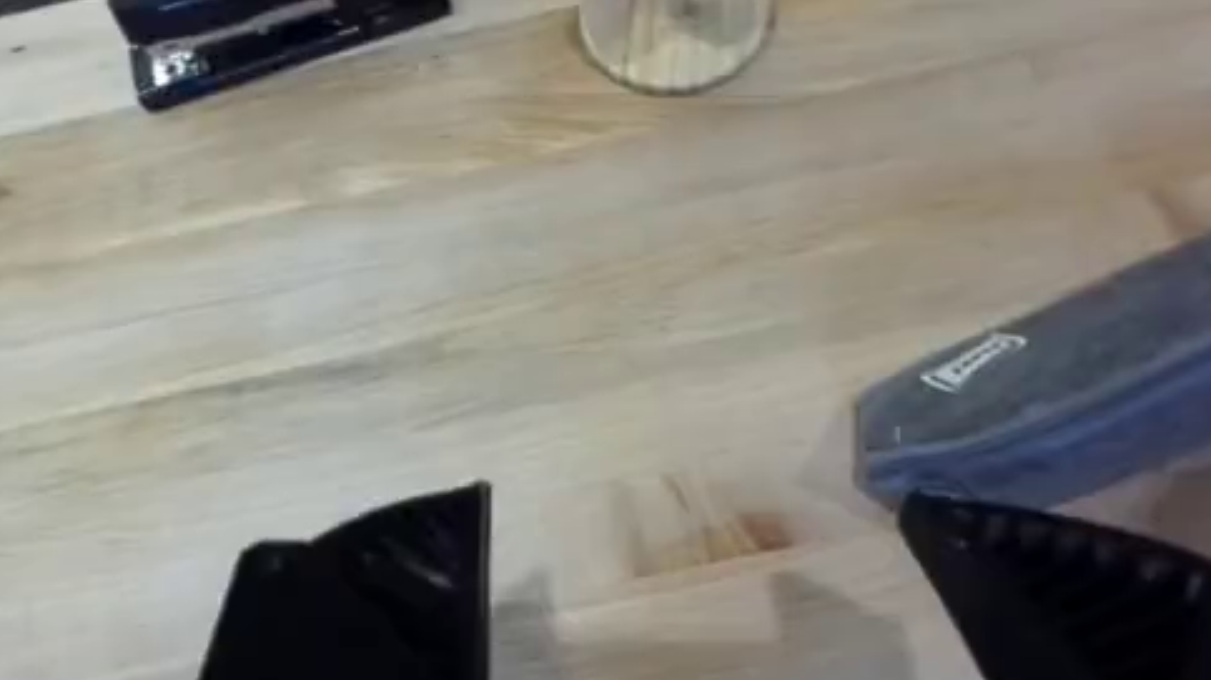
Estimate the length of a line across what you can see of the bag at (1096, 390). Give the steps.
True span ~ 7.5 cm
Edge pixels: (1058, 301), (1133, 474)
Span in the image = sqrt((1133 - 1058)**2 + (474 - 301)**2) = 189 px
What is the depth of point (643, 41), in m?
0.49
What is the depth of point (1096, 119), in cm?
45.3
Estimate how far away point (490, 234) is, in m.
0.48
